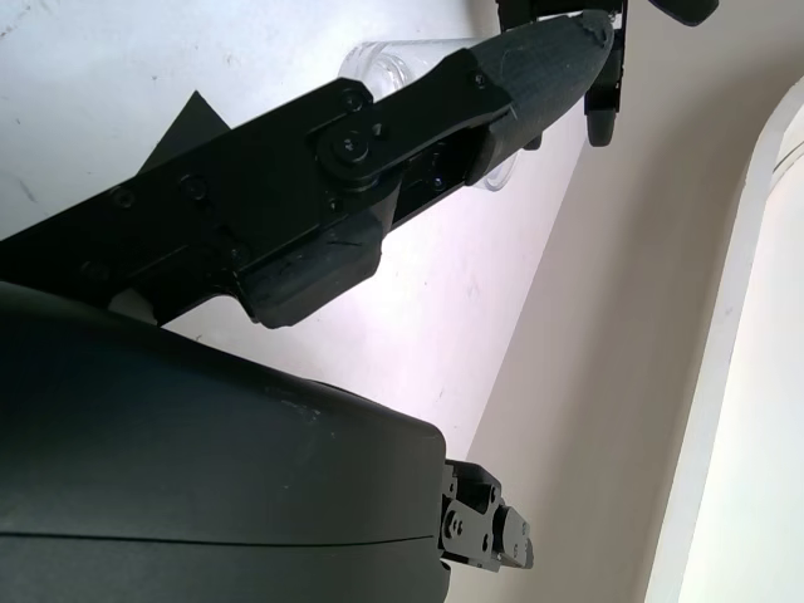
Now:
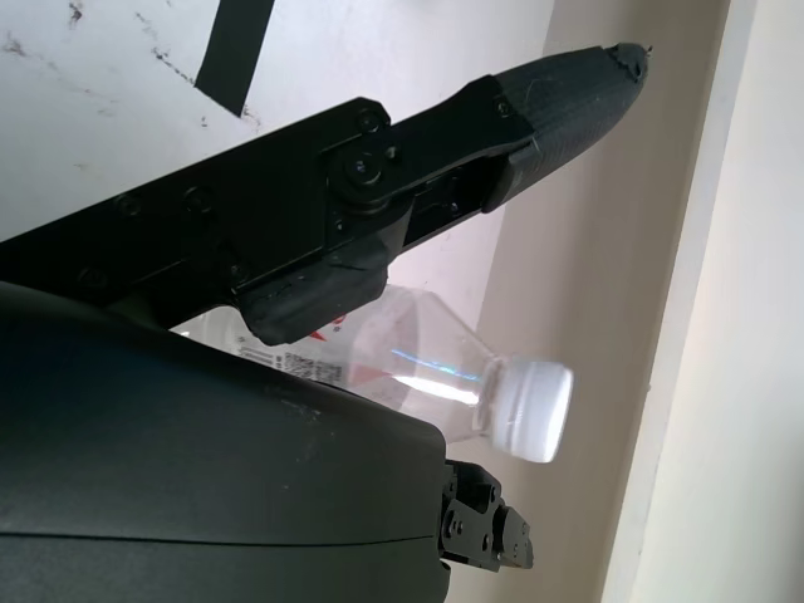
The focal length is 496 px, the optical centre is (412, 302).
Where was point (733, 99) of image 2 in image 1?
[740, 315]
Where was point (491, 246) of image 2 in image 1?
[472, 434]
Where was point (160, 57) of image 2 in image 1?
hidden
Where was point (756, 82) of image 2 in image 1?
[762, 300]
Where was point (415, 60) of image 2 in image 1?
[400, 251]
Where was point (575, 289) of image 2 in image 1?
[562, 495]
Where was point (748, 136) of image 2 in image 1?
[755, 352]
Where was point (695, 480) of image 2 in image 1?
out of view
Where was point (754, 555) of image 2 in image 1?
out of view
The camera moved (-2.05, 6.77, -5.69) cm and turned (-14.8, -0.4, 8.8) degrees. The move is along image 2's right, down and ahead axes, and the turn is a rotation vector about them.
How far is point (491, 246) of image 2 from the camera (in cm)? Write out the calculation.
In image 1: (472, 434)
Lens distortion: small
Without the rotation = (472, 434) rotated by (14.8, 0.4, -8.8) degrees = (483, 293)
Shift in y = 293 - 246 = 47 px
Pixels from centre = 293 - 302 = -9 px
Depth = (focal length * move down - pixels from centre * move ahead) / shift = (496 * 6.77 - (-9) * (-5.69)) / 47 = (3357.92 - 51.21) / 47 = 3306.71 / 47 = 70.4 cm
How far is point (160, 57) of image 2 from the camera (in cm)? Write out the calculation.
In image 1: hidden, so can't triangulate
Depth ~ 19.5 cm
